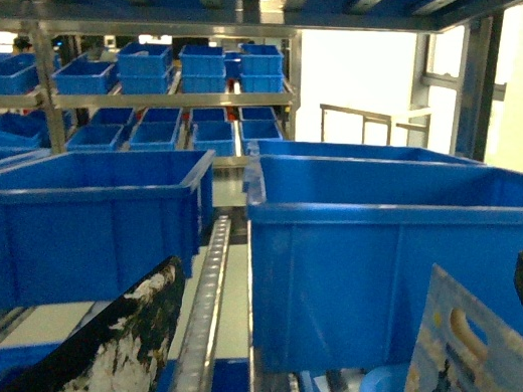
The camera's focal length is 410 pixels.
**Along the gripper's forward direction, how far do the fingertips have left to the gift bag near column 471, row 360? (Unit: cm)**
Approximately 8.7 cm

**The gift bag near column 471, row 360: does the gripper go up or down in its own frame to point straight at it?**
Down

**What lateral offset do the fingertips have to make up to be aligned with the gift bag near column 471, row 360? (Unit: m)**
0.088 m right

